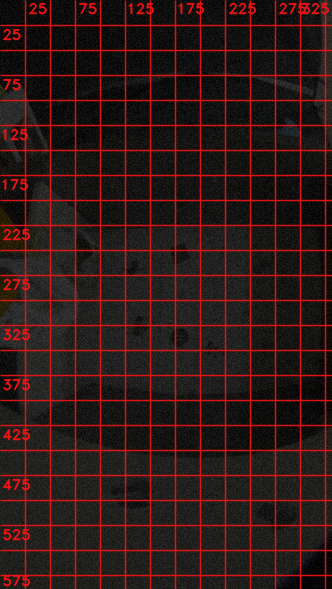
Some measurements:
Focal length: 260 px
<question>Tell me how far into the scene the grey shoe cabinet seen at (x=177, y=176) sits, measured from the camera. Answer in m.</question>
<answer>0.320</answer>
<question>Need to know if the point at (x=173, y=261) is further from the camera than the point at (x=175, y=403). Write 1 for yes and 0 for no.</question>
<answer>1</answer>
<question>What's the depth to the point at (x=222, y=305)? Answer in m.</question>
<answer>0.509</answer>
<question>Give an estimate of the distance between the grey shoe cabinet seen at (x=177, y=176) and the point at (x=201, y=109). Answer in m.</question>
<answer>0.668</answer>
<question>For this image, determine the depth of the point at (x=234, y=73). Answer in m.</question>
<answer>0.711</answer>
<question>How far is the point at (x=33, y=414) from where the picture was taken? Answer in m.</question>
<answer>0.303</answer>
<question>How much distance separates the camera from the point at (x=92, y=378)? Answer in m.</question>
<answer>0.518</answer>
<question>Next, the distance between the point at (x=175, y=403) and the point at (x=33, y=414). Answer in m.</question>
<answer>0.277</answer>
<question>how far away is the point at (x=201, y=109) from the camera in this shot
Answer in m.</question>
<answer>0.746</answer>
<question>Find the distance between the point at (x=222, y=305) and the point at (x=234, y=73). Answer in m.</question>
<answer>0.923</answer>
